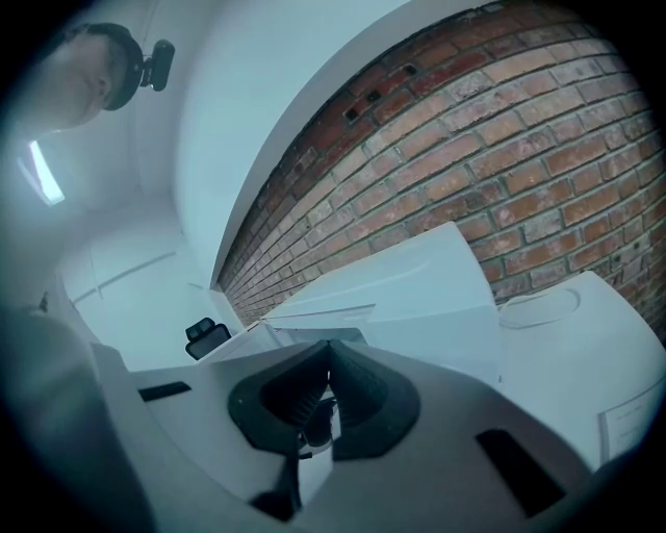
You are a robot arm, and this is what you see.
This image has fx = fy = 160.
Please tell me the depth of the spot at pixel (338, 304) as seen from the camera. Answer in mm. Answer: About 207 millimeters.
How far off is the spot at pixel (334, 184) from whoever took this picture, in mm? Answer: About 449 millimeters.
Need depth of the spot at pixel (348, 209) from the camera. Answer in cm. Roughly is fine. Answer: About 46 centimeters.
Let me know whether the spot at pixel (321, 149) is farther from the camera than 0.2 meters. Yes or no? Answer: Yes.
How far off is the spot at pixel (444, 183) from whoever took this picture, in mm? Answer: About 292 millimeters.
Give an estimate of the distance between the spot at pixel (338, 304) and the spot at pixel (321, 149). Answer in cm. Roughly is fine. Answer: About 46 centimeters.
